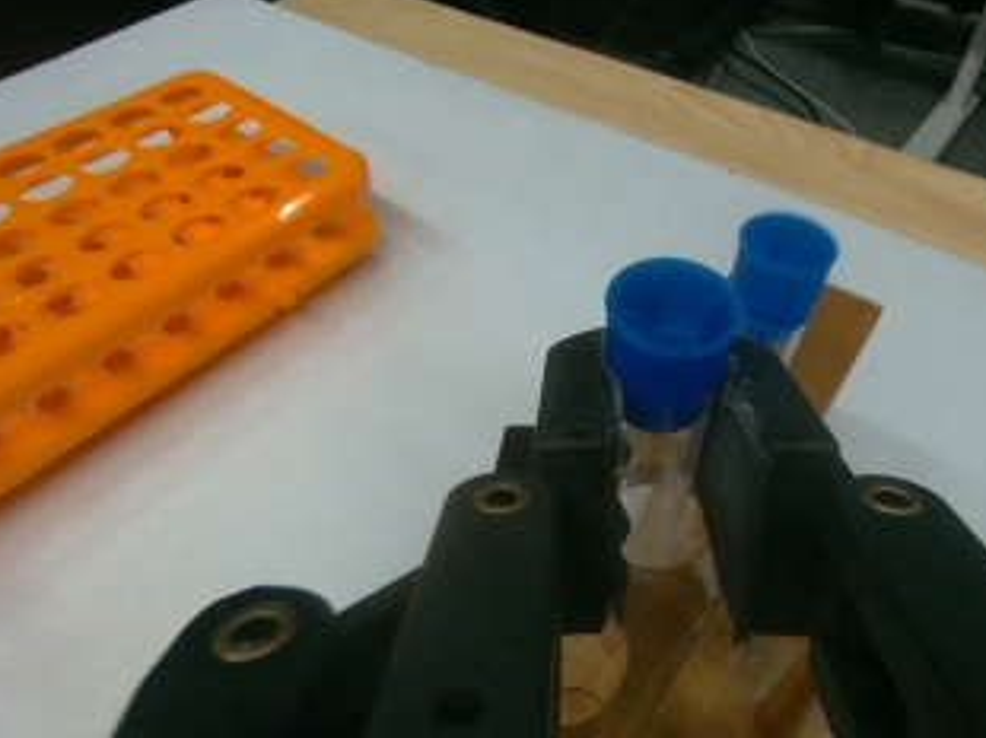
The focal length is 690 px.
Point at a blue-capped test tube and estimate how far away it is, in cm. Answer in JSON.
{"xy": [675, 313], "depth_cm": 9.0}
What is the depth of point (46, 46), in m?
0.830
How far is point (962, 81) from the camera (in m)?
1.437
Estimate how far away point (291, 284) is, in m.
0.263
